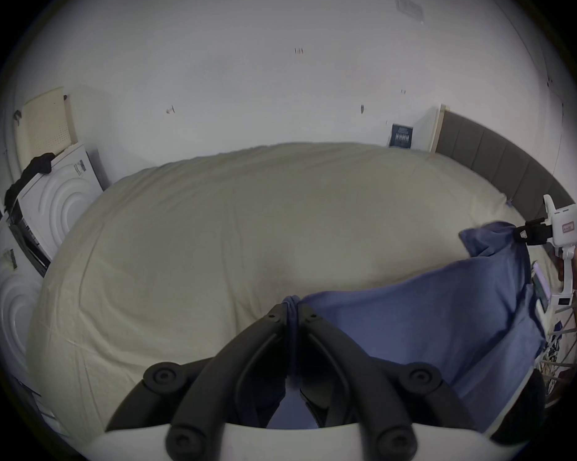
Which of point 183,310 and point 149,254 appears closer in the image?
point 183,310

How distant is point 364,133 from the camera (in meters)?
0.828

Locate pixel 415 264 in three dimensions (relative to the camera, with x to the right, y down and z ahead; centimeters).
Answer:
(22.4, 6.0, 25.6)

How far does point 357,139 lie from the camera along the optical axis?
0.851 metres

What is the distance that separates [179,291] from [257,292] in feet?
0.424

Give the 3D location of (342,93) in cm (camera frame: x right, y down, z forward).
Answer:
(26.6, -68.1, 67.7)

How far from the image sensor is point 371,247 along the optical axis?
11.44 inches

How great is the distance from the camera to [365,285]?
0.238 m

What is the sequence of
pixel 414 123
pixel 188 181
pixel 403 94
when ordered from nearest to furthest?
1. pixel 188 181
2. pixel 403 94
3. pixel 414 123

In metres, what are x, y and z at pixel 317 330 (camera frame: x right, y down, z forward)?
(0.013, 0.047, 0.074)

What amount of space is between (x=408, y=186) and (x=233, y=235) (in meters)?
0.505

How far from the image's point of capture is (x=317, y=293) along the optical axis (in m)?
0.215

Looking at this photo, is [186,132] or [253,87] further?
[186,132]

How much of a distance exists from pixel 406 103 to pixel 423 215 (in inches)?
34.06

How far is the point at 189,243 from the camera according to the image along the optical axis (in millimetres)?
311

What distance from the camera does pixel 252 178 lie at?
0.487m

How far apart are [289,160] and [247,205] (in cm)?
28.3

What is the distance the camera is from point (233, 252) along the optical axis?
0.294 metres

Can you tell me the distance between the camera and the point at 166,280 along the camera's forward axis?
0.250 meters

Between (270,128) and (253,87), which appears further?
(270,128)

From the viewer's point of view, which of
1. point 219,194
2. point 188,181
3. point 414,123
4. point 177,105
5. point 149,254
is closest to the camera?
point 149,254

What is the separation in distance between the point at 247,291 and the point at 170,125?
915mm

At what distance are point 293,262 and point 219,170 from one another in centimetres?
44.6
